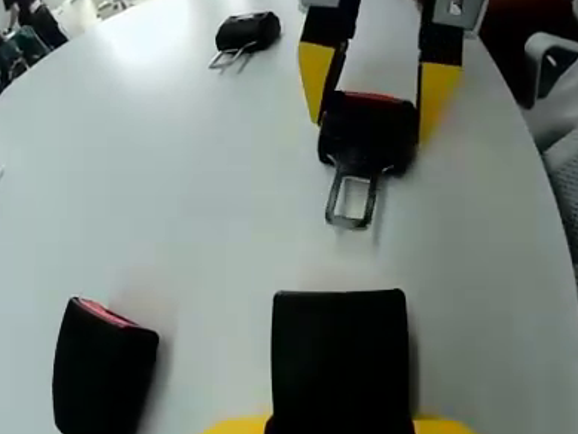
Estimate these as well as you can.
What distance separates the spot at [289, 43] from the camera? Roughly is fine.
around 0.25 m
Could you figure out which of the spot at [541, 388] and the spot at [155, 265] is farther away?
the spot at [155, 265]
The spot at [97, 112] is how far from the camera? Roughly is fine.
around 0.26 m
